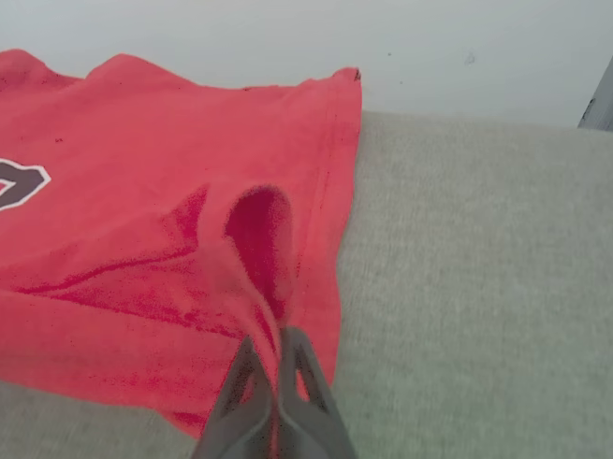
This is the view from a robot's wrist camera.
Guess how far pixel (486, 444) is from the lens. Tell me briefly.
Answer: Looking through the camera, pixel (486, 444) is about 5.7 inches away.
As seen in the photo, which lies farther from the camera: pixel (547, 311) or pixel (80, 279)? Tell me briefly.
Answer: Of the two, pixel (547, 311) and pixel (80, 279), the farther is pixel (547, 311).
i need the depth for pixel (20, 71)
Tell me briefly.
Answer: The distance between the lens and pixel (20, 71) is 12.0 inches.
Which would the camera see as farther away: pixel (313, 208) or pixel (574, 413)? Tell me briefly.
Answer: Comparing how far pixel (313, 208) and pixel (574, 413) are from the camera, the farther is pixel (313, 208).
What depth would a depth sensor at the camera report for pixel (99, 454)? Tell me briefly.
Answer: The depth of pixel (99, 454) is 5.3 inches.
